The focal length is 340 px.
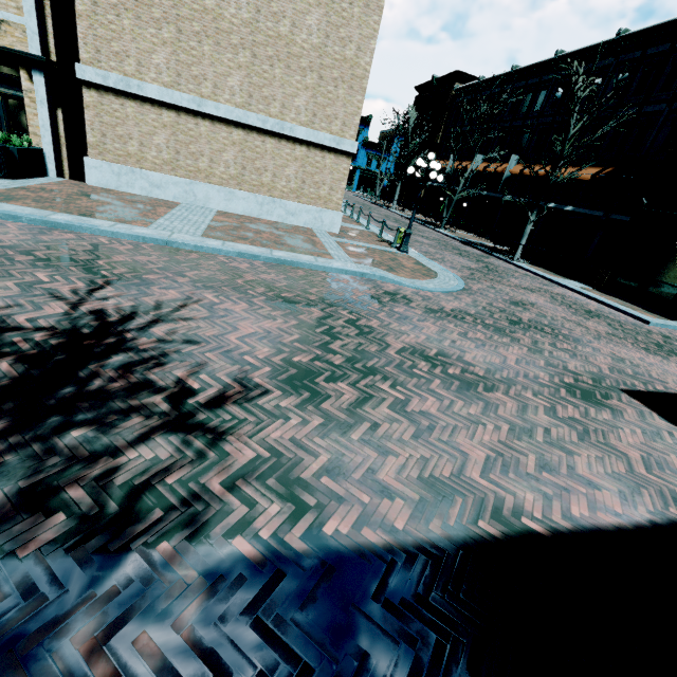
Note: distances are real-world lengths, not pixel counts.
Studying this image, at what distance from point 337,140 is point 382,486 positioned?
13370mm

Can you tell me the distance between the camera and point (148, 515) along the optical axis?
94.8 inches

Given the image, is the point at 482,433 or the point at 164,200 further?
the point at 164,200

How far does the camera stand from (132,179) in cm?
1221

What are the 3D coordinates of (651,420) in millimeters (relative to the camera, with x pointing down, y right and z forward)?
(1341, 5115, 5539)

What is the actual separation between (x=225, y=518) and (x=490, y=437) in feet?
10.3

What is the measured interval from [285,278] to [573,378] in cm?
627

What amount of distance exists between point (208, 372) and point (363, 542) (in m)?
2.54

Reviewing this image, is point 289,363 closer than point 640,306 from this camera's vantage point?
Yes

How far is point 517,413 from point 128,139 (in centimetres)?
1441

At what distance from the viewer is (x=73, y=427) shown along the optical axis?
2.93 meters

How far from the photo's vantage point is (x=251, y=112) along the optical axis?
1202 cm

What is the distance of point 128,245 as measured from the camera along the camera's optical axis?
7473 millimetres

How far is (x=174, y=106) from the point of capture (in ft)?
38.0

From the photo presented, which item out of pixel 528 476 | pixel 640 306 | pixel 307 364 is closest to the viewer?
pixel 528 476

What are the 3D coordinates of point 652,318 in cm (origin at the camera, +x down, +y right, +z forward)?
(-75, 1209, 1305)

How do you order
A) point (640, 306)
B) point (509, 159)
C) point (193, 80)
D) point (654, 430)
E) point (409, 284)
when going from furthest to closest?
point (509, 159) → point (640, 306) → point (193, 80) → point (409, 284) → point (654, 430)

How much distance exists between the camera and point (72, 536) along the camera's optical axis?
2186 mm

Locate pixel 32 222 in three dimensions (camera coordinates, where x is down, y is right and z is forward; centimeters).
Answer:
(-250, -662, 732)

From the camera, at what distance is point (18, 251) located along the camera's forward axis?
19.5 feet

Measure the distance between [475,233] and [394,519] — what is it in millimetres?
33990

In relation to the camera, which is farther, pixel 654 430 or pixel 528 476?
pixel 654 430

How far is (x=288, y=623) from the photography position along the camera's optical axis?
6.66ft
